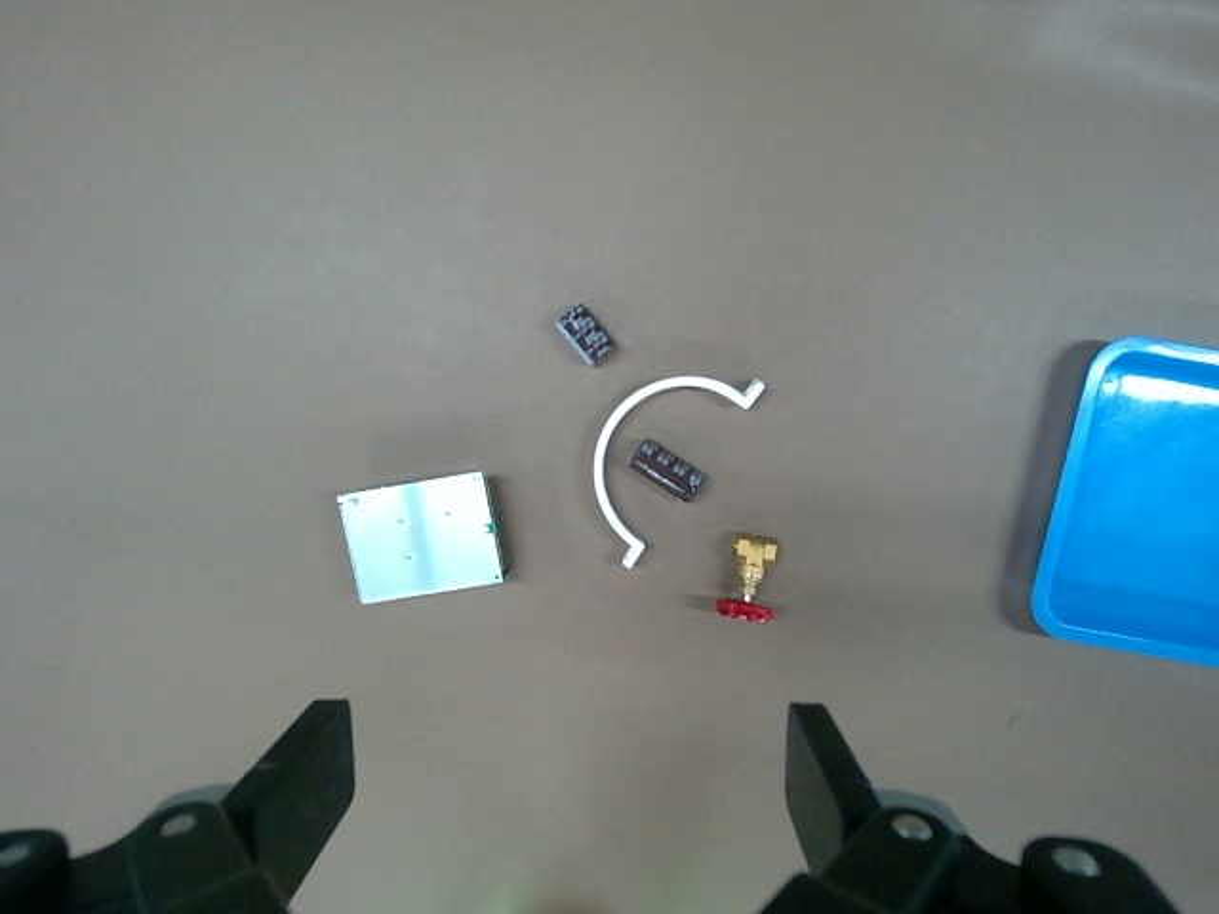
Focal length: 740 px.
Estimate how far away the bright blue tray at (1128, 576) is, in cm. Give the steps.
Physical size ≈ 26.4 cm
Edge pixels: (1125, 339), (1125, 648)
Size in pixels = 648 - 339 = 309 px
Depth = focal length * physical size / size in pixels = 740 * 26.4 / 309 = 63.2 cm
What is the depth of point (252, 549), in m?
0.68
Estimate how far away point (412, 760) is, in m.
0.70
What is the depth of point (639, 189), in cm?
63.3
